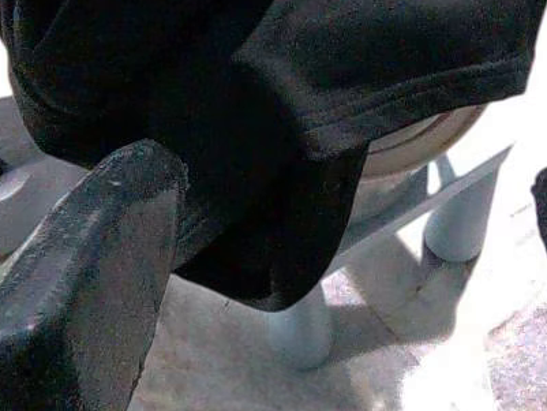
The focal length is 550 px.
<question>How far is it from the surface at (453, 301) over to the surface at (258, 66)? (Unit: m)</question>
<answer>Approx. 0.580 meters</answer>
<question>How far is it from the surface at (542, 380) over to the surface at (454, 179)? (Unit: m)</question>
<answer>Approx. 0.311 meters</answer>
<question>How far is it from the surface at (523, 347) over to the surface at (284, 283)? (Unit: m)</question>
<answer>Approx. 0.509 meters</answer>
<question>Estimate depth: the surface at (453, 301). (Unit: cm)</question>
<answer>Approx. 69.4 centimeters</answer>
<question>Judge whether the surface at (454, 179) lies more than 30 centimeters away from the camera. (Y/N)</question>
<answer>Y</answer>
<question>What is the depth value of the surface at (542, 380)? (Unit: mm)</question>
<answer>Approx. 642 millimeters</answer>
